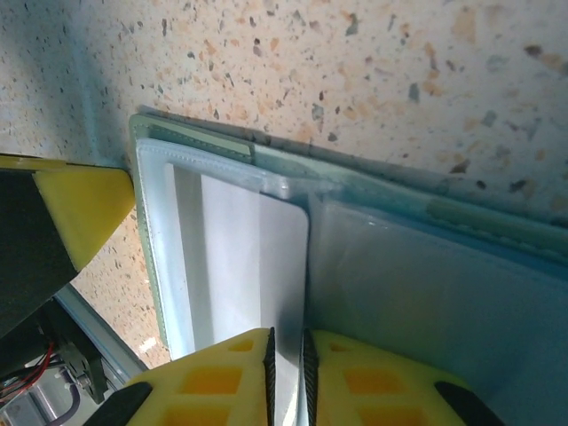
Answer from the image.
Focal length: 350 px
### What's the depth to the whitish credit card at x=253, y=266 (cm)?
approx. 10.0 centimeters

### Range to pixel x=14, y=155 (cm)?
approx. 13.2 centimeters

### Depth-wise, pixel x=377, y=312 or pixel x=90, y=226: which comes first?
pixel x=377, y=312

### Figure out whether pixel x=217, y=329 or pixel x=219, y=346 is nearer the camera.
pixel x=219, y=346

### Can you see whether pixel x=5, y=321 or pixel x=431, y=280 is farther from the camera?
pixel x=5, y=321

